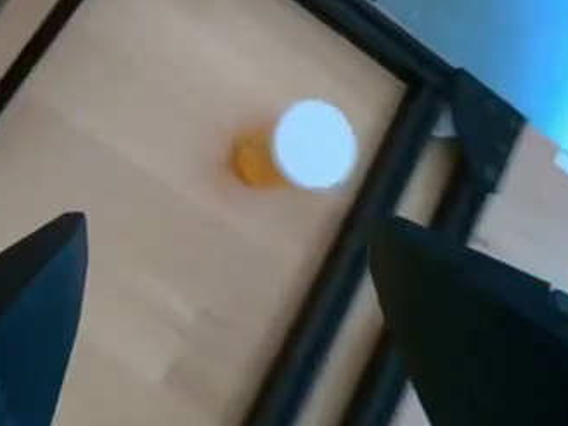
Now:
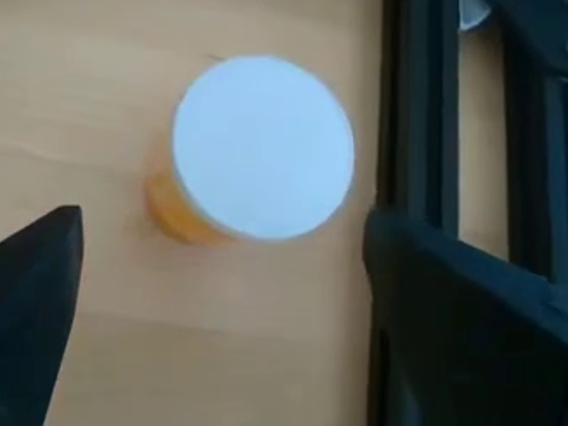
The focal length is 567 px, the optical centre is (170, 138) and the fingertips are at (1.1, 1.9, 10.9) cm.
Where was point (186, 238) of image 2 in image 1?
[246, 179]
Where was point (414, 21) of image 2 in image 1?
[410, 119]
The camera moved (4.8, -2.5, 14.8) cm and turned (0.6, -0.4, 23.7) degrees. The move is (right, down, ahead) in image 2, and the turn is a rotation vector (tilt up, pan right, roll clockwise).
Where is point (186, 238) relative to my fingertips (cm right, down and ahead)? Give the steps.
Match in image 1: (246, 179)
Lens distortion: small
Without the rotation = (246, 179) rotated by (-0.6, 0.4, -23.7) degrees = (261, 150)
Disparity in y = 150 - 238 = -88 px
Pixels from centre = 150 - 138 = 12 px
Depth = (focal length · move down - pixels from centre · move ahead) / disparity = (567 · (-2.5) - 12 · 14.8) / (-88) = (-1417.5 - 177.6) / (-88) = -1595.1 / (-88) = 18.1 cm
Right of the camera = (x - centre x) · depth / focal length = (186 - 170) · 18.1 / 567 = 0.5 cm
Down from the camera = (y - centre y) · depth / focal length = (238 - 138) · 18.1 / 567 = 3.2 cm
Offset = (right, down, depth) - fingertips = (0.5, 3.2, 18.1) - (1.1, 1.9, 10.9) = (-0.6, 1.3, 7.2) cm
Between the fingers? no
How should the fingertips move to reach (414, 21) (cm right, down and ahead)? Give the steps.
Match in image 1: (410, 119)
Lens distortion: small
Without the rotation = (410, 119) rotated by (-0.6, 0.4, -23.7) degrees = (388, 29)
Disparity in x = 388 - 414 = -26 px
Pixels from centre = 388 - 170 = 218 px
Depth = (focal length · move right - pixels from centre · move ahead) / disparity = (567 · 4.8 - 218 · 14.8) / (-26) = (2721.6 - 3226.4) / (-26) = -504.8 / (-26) = 19.4 cm
Right of the camera = (x - centre x) · depth / focal length = (414 - 170) · 19.4 / 567 = 8.3 cm
Down from the camera = (y - centre y) · depth / focal length = (21 - 138) · 19.4 / 567 = -4.0 cm
Offset = (right, down, depth) - fingertips = (8.3, -4.0, 19.4) - (1.1, 1.9, 10.9) = (7.2, -5.9, 8.5) cm
Between the fingers? no
